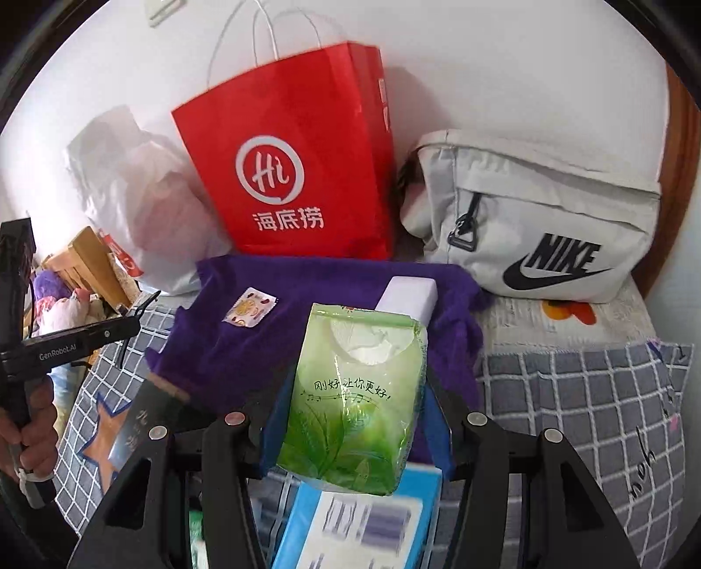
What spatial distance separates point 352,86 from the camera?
180 mm

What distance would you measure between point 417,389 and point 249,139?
27.6cm

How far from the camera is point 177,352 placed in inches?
10.79

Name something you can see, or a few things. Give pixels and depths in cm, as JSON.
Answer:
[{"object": "grey Nike bag", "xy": [539, 219], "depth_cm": 21.2}, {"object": "blue box", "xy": [359, 521], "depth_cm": 12.2}, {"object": "green tissue pack", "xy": [355, 394], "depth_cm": 9.5}]

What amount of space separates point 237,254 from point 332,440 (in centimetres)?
35.1

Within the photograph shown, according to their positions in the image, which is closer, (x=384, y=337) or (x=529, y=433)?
(x=384, y=337)

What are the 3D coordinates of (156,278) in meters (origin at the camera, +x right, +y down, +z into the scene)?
(-0.307, -0.030, 0.332)

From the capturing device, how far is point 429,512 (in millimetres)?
121

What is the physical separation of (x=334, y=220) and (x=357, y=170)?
0.220 feet

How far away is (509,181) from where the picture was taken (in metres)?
0.210

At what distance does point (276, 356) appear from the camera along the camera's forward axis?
0.923 feet

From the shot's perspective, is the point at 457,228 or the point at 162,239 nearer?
the point at 457,228

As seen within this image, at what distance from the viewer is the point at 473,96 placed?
0.246 metres

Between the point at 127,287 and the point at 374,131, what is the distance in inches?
35.84

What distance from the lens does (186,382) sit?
0.789 feet

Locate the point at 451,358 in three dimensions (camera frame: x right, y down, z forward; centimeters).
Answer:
(8.3, 5.3, 22.1)

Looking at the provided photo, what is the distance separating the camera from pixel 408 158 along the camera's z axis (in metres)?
0.280

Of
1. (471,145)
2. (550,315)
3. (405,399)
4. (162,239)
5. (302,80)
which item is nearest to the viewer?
(405,399)
